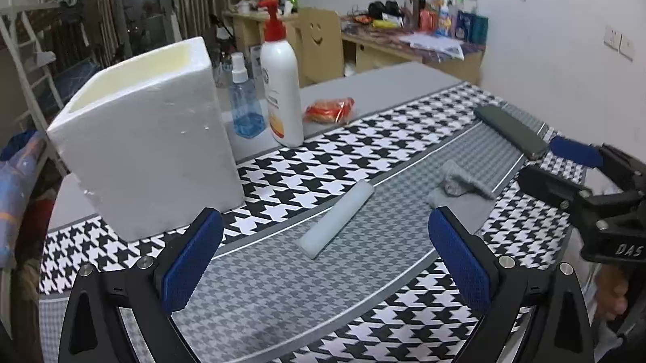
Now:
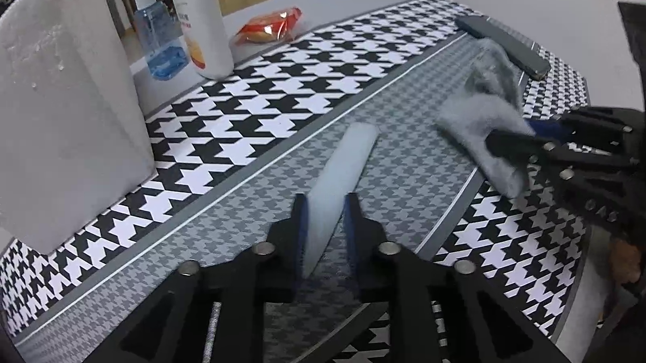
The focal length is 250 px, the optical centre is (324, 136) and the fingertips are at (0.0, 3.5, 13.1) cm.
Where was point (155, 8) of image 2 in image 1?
[247, 84]
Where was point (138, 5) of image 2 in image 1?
[234, 78]
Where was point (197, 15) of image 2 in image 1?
[284, 101]
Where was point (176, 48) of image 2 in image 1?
[258, 115]
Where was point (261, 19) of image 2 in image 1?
[324, 103]
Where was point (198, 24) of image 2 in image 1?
[284, 108]
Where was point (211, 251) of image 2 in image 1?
[272, 260]
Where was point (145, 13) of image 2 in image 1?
[239, 86]
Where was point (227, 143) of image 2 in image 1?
[298, 193]
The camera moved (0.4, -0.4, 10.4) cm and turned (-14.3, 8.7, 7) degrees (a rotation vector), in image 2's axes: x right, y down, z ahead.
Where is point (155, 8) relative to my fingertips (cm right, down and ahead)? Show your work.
Same point in image 1: (247, 84)
Lens distortion: too large to triangulate
Depth: about 18.8 cm
Right of the camera: about -17.6 cm
Down from the camera: about -13.3 cm
Offset = (right, down, depth) - fingertips = (-17.6, -13.3, 18.8) - (0.0, 3.5, 13.1) = (-17.6, -16.8, 5.7) cm
Between the fingers? no
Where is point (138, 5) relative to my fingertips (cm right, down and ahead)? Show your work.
Same point in image 1: (234, 78)
Lens distortion: too large to triangulate
Depth: about 17.6 cm
Right of the camera: about -19.2 cm
Down from the camera: about -13.6 cm
Offset = (right, down, depth) - fingertips = (-19.2, -13.6, 17.6) - (0.0, 3.5, 13.1) = (-19.2, -17.1, 4.5) cm
Between the fingers? no
